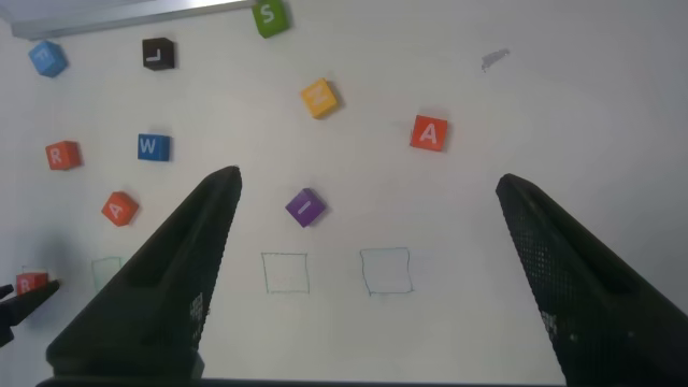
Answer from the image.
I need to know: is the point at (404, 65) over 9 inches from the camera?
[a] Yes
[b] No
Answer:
[a]
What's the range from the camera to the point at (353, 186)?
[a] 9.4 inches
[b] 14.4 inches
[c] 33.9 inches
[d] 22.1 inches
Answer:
[b]
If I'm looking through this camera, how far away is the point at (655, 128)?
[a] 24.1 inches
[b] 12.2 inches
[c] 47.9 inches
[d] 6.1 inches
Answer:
[b]
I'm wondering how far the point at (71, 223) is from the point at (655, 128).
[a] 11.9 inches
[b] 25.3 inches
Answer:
[b]
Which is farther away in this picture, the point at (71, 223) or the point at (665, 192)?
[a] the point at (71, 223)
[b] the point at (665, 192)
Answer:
[a]
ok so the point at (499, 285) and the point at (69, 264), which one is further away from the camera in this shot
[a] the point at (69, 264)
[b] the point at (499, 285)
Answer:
[a]
